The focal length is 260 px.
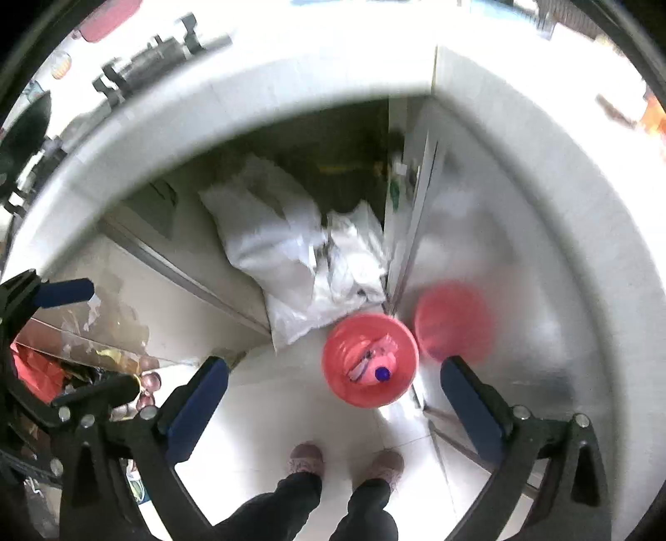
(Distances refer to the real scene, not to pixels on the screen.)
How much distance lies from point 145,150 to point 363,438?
0.818 meters

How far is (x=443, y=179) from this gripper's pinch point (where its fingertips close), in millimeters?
152

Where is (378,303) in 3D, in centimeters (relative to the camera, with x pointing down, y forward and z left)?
(5.0, 68.1, -11.8)

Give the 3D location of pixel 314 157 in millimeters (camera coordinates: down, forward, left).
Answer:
(-229, 407, 39)

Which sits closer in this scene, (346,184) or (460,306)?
(460,306)

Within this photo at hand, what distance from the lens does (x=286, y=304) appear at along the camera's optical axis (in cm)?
65.7

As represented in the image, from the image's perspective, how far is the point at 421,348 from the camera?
461 millimetres

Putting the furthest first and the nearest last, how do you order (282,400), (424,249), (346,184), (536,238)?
1. (282,400)
2. (346,184)
3. (424,249)
4. (536,238)

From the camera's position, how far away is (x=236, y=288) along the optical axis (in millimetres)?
547

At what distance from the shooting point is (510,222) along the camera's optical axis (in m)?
0.111

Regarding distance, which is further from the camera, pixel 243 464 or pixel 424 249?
pixel 243 464

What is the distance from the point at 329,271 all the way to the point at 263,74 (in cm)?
54.9

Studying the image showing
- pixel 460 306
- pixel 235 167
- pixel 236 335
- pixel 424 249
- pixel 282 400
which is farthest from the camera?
pixel 282 400

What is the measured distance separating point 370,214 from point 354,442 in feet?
2.137

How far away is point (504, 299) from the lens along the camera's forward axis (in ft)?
0.476

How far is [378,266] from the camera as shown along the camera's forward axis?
589mm

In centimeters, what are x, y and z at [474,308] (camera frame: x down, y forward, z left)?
(2.1, 19.7, -12.2)

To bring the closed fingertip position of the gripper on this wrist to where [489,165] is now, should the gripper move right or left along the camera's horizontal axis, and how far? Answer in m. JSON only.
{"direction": "right", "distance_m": 0.083}

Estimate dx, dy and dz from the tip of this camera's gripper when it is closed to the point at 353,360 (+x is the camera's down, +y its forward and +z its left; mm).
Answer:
(184, 588, -51)

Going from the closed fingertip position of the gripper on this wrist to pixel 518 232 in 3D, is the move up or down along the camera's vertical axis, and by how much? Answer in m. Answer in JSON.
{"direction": "up", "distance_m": 0.065}

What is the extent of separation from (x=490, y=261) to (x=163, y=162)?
245 mm

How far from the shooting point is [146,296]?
32.8 cm

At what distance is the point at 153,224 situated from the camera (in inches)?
10.90

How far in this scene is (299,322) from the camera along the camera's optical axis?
2.231 ft

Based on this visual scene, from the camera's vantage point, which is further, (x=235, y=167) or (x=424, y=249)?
(x=235, y=167)

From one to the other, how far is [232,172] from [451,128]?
14.45 inches

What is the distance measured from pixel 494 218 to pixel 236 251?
0.407 m
